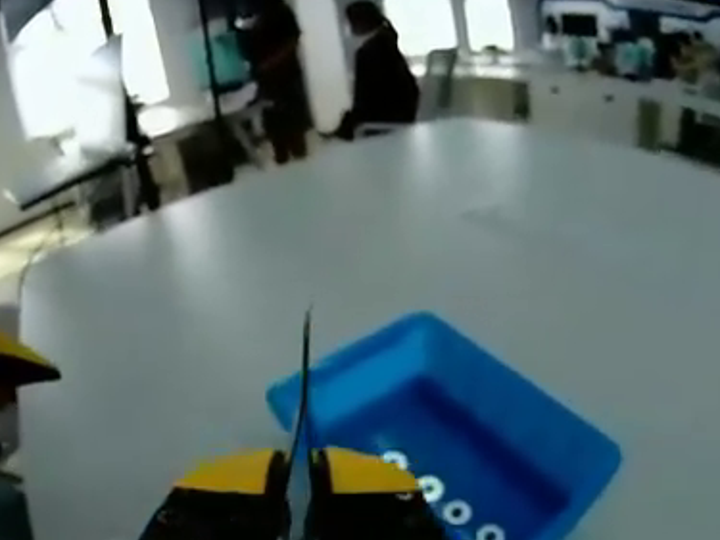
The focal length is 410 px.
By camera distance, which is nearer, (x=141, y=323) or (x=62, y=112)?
(x=141, y=323)

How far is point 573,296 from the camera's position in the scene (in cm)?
36.4

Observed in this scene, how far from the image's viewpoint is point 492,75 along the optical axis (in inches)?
111.70

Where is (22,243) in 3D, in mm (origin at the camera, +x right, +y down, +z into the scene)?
(-2946, -199, 2674)

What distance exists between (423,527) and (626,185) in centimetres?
73.5

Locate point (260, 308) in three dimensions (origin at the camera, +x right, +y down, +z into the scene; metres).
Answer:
(-0.098, 0.039, 0.394)

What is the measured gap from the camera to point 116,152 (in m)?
0.667

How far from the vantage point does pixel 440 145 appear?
89.1cm

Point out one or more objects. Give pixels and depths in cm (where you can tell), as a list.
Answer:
- tweezers [302, 408]
- blue container [446, 419]: 25.5 cm

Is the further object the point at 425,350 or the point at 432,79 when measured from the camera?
the point at 432,79

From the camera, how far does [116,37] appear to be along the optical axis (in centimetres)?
59.1

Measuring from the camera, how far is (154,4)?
3.011 metres

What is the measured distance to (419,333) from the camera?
0.274 m

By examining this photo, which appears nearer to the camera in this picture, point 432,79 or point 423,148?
point 423,148

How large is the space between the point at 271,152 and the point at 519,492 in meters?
2.471

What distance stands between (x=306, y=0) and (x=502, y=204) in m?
3.785

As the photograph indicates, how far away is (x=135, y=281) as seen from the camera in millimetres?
460

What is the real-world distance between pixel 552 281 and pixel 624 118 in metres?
2.247
